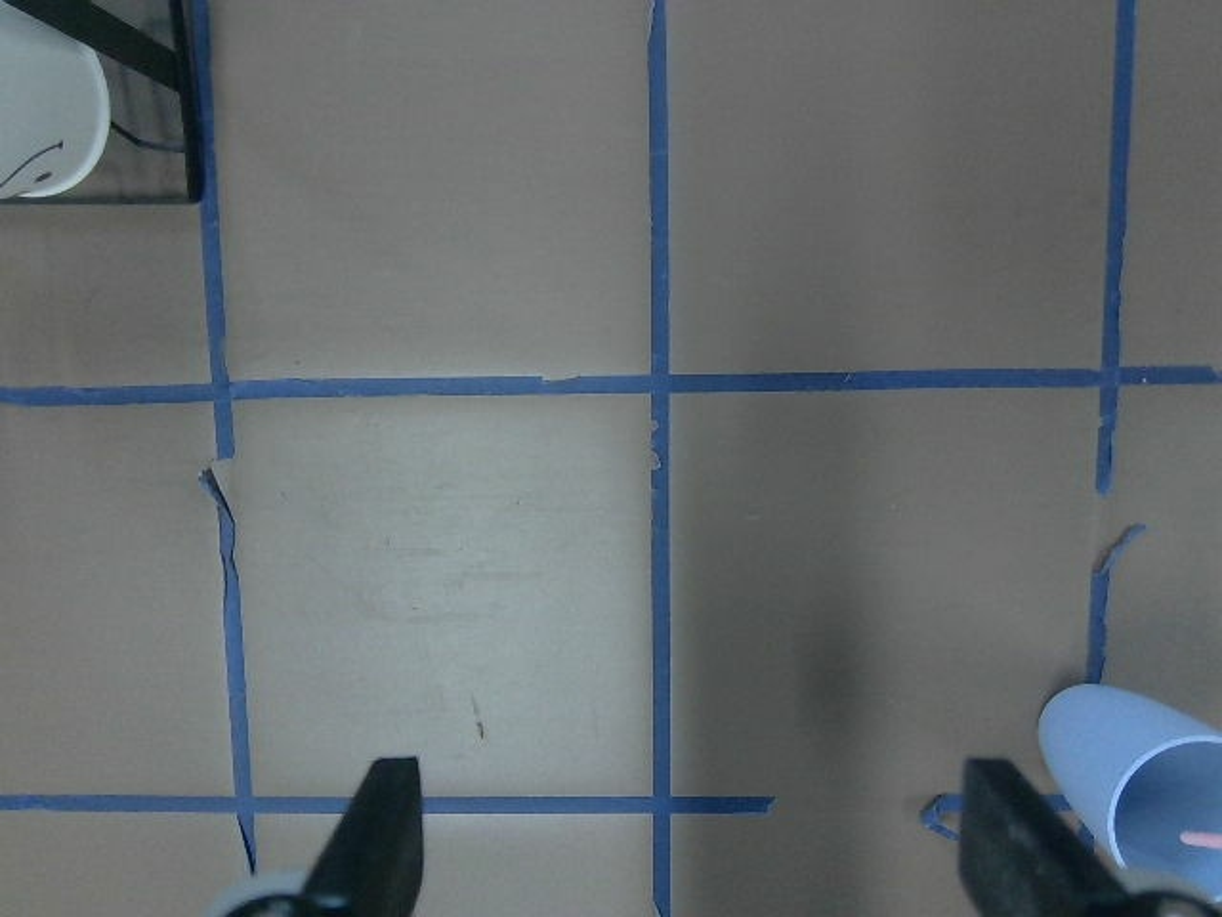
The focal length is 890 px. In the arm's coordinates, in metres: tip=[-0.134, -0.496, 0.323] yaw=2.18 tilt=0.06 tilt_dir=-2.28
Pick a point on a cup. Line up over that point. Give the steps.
Cup: pixel (1135, 765)
Going straight down, the gripper lands at: (653, 533)
Gap right in the picture ~ 0.210 m
Gap up in the picture ~ -0.093 m
Picture right, in the arm's axes = (cos(yaw), sin(yaw)) = (cos(2.18), sin(2.18)) = (-0.572, 0.820)
Picture up, in the arm's axes = (-sin(yaw), cos(yaw)) = (-0.820, -0.572)
Move = gap right * picture right + gap up * picture up = 0.210 * (-0.572, 0.820) + (-0.093) * (-0.820, -0.572) = (-0.044, 0.225) m
Target = tip + move = (-0.134, -0.496) + (-0.044, 0.225) = (-0.178, -0.271) m
Length of the move = sqrt((-0.044)**2 + 0.225**2) = 0.229 m
Lined up to begin with (within 0.02 m)? 0.229 >= 0.02, so no
